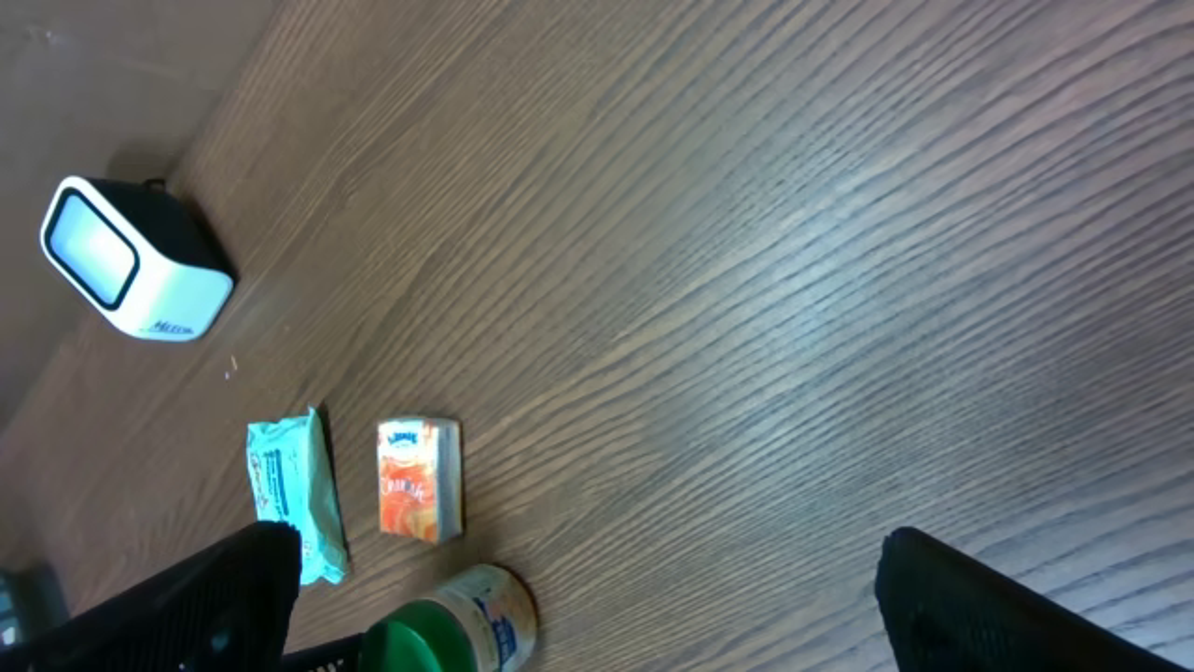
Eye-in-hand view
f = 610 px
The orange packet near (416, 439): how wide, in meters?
0.054

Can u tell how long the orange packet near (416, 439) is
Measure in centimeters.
7.6

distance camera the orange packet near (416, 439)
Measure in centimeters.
38.2

